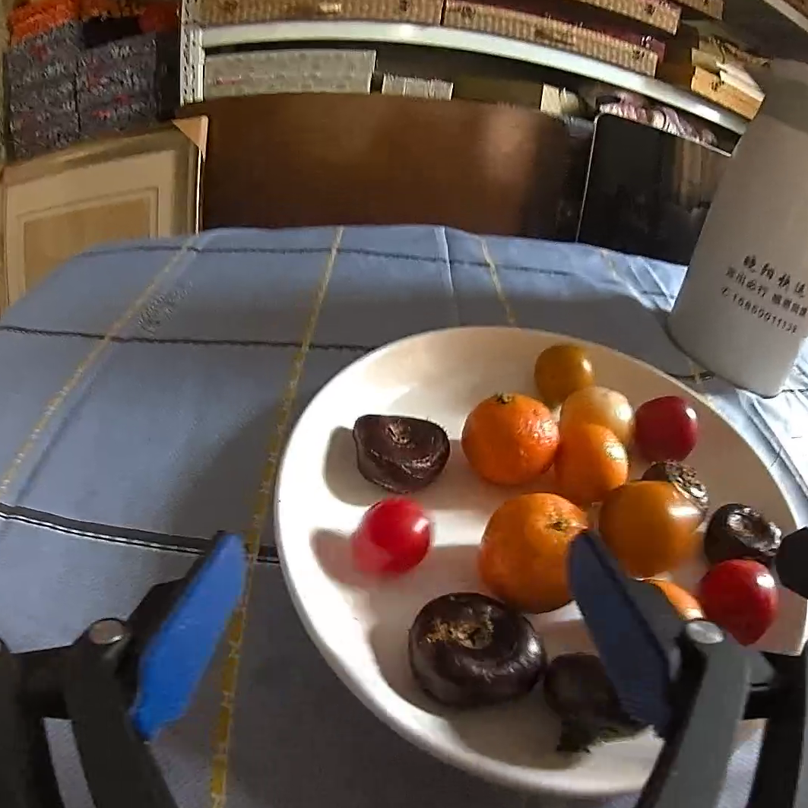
Which of the small red fruit at [392, 537] or the white thermos jug leaves more empty space between itself and the top of the image? The small red fruit.
Imagine walking toward the camera from a point far beyond both objects along its line of sight. Which would you reach first, the white thermos jug or the small red fruit at [392, 537]? The white thermos jug.
Would pulling the white thermos jug to the left bring it closer to the centre of the photo? Yes.
If the white thermos jug were dragged vertically to the bottom of the photo, would the bottom-right quarter contain it? Yes.
If the true camera distance of the white thermos jug were mistakenly recorded as the distance of the small red fruit at [392, 537], would the recorded value for the small red fruit at [392, 537] be too low or too high? Too high.
Would the small red fruit at [392, 537] have a smaller row number than the white thermos jug in an image array where row 0 is the top? No.
